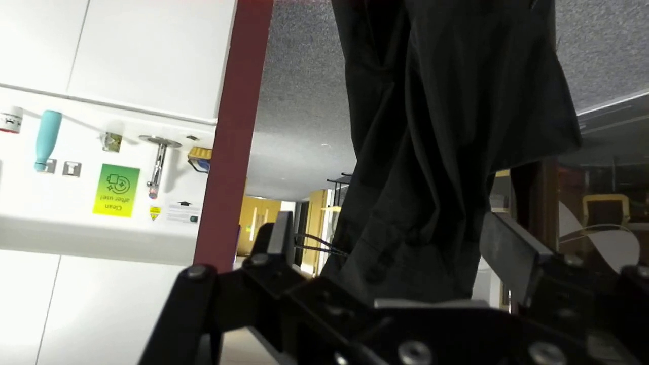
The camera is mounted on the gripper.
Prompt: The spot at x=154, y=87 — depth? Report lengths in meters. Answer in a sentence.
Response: It's 1.54 metres away.

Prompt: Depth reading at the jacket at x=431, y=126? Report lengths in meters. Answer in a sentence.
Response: Its depth is about 0.26 metres.

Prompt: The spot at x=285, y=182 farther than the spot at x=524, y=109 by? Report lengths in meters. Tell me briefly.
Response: Roughly 8.59 metres.

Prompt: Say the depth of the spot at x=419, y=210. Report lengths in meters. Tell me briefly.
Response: Looks like 0.27 metres.

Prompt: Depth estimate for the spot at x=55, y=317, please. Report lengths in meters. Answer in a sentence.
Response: The camera is 1.60 metres from the spot at x=55, y=317.

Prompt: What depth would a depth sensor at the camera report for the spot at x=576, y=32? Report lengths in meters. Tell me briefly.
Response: 1.94 metres.

